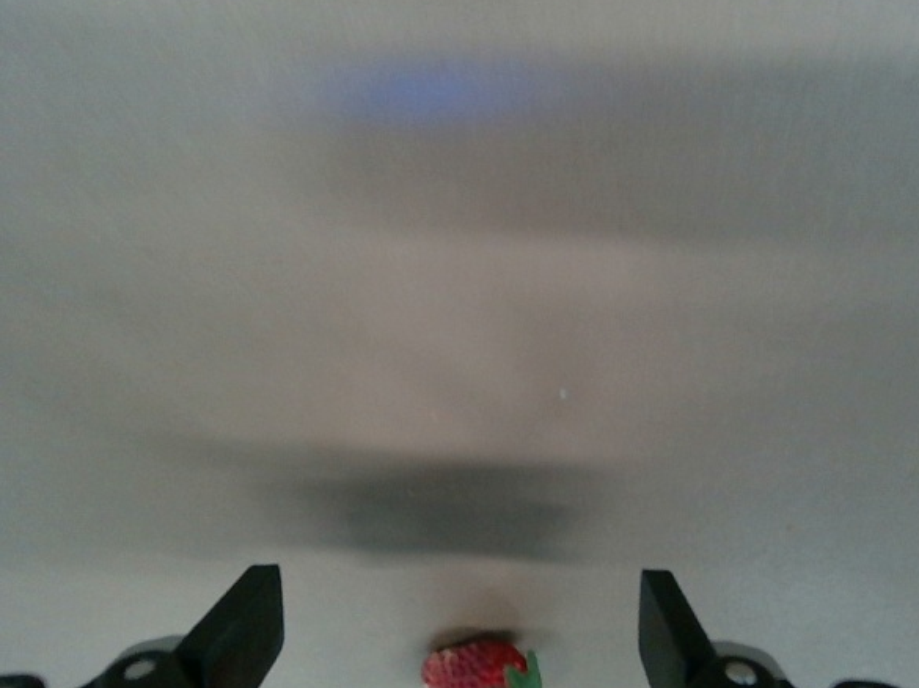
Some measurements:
Q: Please check if the fingers are aligned to the red strawberry within 0.6 inches. True or false?
A: false
Q: Looking down the gripper's axis, how far ahead of the tips is the red strawberry (inches)?
A: 0.4
